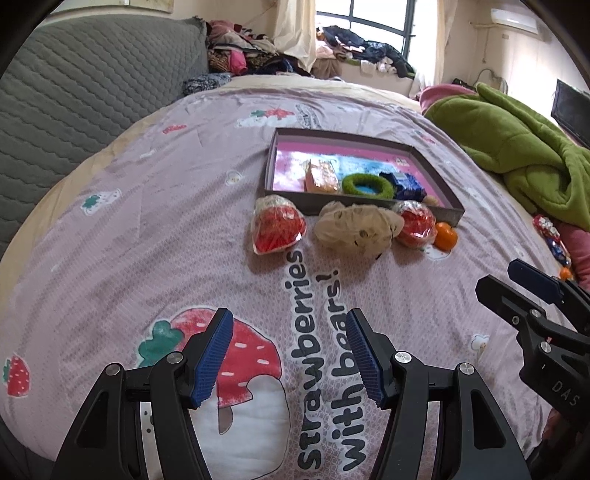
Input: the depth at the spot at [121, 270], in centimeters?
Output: Roughly 19.1 cm.
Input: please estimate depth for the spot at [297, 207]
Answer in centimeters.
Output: 27.1 cm or so.
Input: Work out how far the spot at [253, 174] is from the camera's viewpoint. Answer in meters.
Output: The camera is 0.323 m from the spot at [253, 174].
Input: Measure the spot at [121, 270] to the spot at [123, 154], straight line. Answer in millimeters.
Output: Estimated: 372 mm.
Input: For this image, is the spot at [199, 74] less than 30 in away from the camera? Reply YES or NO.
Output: NO
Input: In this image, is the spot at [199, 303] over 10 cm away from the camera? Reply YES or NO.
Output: YES
